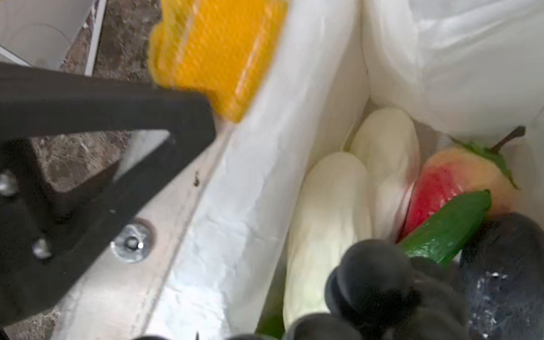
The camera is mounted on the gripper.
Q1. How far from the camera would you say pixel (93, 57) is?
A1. It's about 48.4 cm away.

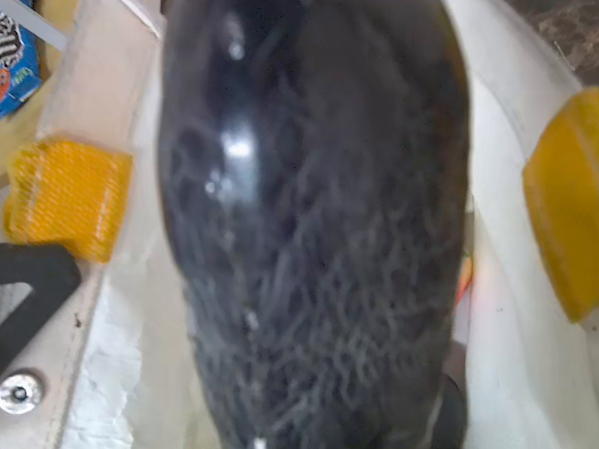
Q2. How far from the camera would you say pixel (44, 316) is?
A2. It's about 17.3 cm away.

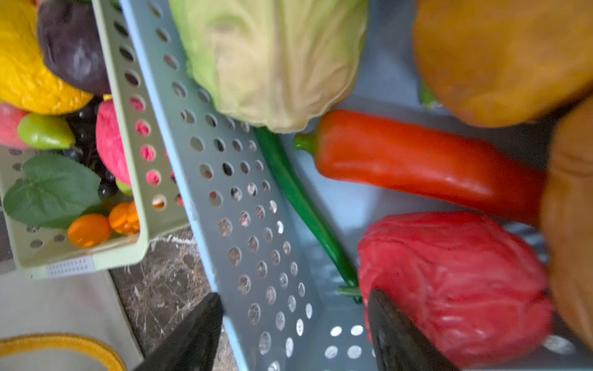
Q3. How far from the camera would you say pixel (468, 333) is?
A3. It's about 8.4 cm away.

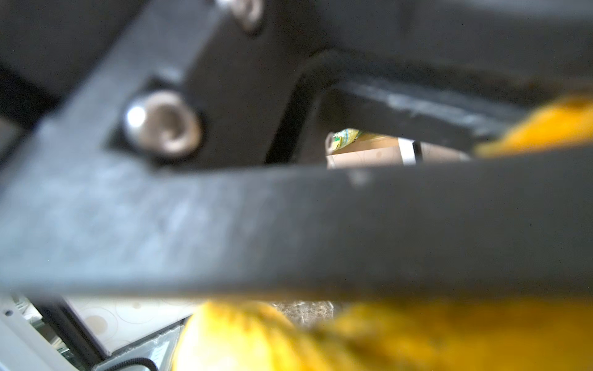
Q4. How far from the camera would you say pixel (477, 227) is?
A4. It's about 2.0 cm away.

